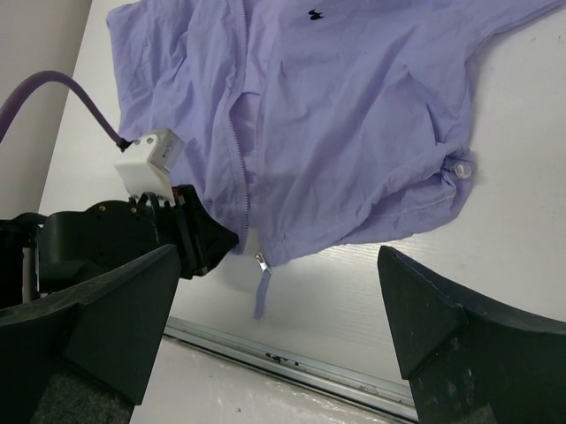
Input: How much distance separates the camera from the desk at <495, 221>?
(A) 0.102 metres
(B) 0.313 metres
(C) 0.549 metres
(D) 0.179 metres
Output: (B) 0.313 metres
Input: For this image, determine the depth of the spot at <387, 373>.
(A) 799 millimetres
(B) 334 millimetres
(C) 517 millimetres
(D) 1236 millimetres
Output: (B) 334 millimetres
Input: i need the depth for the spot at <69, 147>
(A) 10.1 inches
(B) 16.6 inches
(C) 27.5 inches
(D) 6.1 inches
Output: (C) 27.5 inches
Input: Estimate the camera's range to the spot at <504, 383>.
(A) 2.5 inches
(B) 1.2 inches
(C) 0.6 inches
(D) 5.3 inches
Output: (A) 2.5 inches
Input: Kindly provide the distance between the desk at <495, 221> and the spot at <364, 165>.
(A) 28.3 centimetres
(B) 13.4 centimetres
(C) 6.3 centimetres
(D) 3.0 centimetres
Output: (B) 13.4 centimetres
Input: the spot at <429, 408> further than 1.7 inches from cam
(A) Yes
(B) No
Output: (A) Yes
